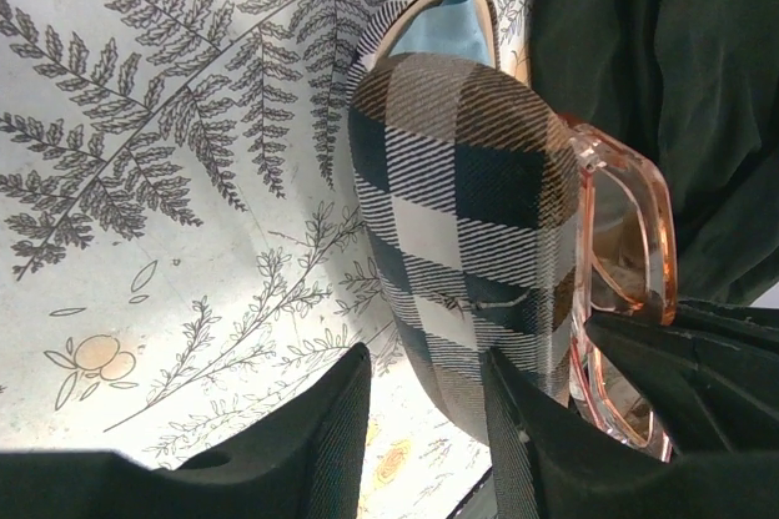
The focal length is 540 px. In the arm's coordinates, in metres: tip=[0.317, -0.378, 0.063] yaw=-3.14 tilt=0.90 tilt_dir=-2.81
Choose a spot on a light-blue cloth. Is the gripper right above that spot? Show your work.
Light-blue cloth: pixel (442, 33)
Going straight down, the gripper lands at: (307, 283)
Gap right in the picture ~ 0.047 m
Gap up in the picture ~ 0.072 m
Picture right, in the arm's axes = (cos(yaw), sin(yaw)) = (cos(-3.14), sin(-3.14)) = (-1.000, -0.002)
Picture up, in the arm's axes = (-sin(yaw), cos(yaw)) = (0.002, -1.000)
Move = gap right * picture right + gap up * picture up = 0.047 * (-1.000, -0.002) + 0.072 * (0.002, -1.000) = (-0.047, -0.072) m
New position = tip + move = (0.317, -0.378) + (-0.047, -0.072) = (0.270, -0.450) m
Length of the move = sqrt((-0.047)**2 + (-0.072)**2) = 0.086 m
Lined up (within 0.02 m)? 0.086 >= 0.02, so no
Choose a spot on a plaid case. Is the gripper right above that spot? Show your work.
Plaid case: pixel (465, 160)
Going straight down, the gripper lands at: (307, 283)
Gap right in the picture ~ -0.001 m
Gap up in the picture ~ 0.060 m
Picture right, in the arm's axes = (cos(yaw), sin(yaw)) = (cos(-3.14), sin(-3.14)) = (-1.000, -0.002)
Picture up, in the arm's axes = (-sin(yaw), cos(yaw)) = (0.002, -1.000)
Move = gap right * picture right + gap up * picture up = -0.001 * (-1.000, -0.002) + 0.060 * (0.002, -1.000) = (0.001, -0.060) m
New position = tip + move = (0.317, -0.378) + (0.001, -0.060) = (0.318, -0.438) m
Length of the move = sqrt(0.001**2 + (-0.060)**2) = 0.060 m
Lined up (within 0.02 m)? 0.060 >= 0.02, so no
